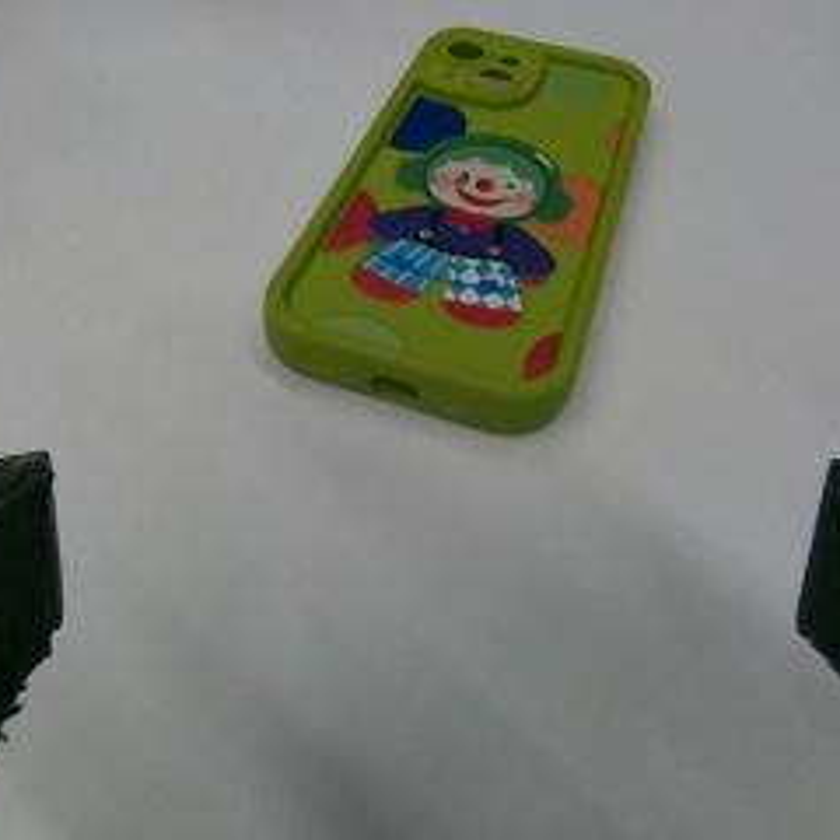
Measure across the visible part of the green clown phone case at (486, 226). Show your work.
True size: about 7.3 cm
Edge pixels: (336, 186), (603, 258)
Size in pixels = sqrt((603 - 336)^2 + (258 - 186)^2) = 277 px
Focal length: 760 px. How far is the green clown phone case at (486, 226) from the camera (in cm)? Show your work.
Depth = focal length * true size / size in pixels = 760 * 7.3 / 277 = 20.0 cm
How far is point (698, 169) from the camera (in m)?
0.230
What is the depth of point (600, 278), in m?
0.188
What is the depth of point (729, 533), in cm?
15.8
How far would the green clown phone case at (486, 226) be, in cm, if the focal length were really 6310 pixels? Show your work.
Depth = focal length * true size / size in pixels = 6310 * 7.3 / 277 = 166.3 cm
